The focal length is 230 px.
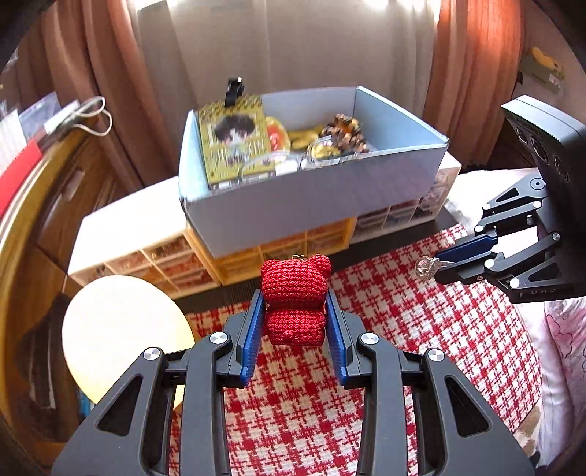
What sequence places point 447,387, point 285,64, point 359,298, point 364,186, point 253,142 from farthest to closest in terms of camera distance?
point 285,64 → point 359,298 → point 253,142 → point 364,186 → point 447,387

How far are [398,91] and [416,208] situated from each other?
0.830 meters

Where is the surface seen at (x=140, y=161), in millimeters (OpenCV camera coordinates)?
(-515, -274, 606)

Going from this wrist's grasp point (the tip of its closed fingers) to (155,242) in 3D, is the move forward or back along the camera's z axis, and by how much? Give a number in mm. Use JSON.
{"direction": "forward", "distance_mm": 54}

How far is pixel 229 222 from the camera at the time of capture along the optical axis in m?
0.136

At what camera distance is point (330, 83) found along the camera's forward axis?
70.3 centimetres

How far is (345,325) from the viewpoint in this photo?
87 mm

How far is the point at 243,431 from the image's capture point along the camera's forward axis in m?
0.170

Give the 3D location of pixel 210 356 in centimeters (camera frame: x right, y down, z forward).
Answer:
(-2.8, 3.9, 6.6)

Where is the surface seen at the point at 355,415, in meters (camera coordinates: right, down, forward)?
(0.066, 0.182, 0.175)

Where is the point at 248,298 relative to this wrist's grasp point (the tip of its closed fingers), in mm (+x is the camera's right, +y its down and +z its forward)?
(-52, 36, 136)

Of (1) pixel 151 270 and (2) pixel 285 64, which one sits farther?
(2) pixel 285 64

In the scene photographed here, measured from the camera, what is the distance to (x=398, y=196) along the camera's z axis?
0.174 m

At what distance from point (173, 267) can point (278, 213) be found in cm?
15.6

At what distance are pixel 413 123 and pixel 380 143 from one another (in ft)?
0.200

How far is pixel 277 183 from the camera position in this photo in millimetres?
124

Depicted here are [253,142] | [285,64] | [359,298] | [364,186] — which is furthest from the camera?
[285,64]

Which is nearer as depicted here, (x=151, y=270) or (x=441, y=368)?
(x=441, y=368)

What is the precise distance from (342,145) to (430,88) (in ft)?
3.200

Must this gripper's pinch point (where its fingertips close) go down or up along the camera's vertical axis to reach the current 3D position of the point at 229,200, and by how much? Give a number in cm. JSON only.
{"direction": "up", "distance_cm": 5.8}

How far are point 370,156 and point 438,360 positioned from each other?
11.8 cm

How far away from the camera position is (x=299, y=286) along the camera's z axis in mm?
104

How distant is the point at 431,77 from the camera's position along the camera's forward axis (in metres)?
0.668

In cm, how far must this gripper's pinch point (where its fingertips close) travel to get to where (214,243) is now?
6.5

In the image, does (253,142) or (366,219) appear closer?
(253,142)

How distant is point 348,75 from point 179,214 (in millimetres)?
854

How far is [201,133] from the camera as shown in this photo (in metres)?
0.196
